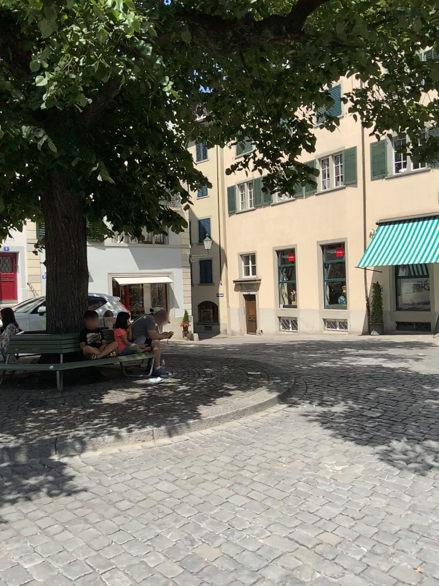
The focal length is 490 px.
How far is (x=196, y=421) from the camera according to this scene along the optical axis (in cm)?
488

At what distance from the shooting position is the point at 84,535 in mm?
2834

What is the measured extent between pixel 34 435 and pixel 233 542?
2.57 meters

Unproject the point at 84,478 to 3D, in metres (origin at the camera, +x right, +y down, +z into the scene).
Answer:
(-1.01, 1.39, 3.62)

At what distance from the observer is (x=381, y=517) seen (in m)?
2.99

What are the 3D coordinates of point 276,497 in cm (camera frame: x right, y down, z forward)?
(38, 137, 325)

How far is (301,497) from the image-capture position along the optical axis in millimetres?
3248

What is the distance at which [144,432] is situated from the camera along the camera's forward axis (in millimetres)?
4543

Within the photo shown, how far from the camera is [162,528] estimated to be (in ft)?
9.47

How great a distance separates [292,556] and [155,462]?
60.3 inches

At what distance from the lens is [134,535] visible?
2818 millimetres

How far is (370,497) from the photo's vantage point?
3232 mm

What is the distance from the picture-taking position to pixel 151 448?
163 inches

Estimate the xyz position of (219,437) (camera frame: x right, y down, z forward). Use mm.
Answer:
(-8, 1312, 4391)
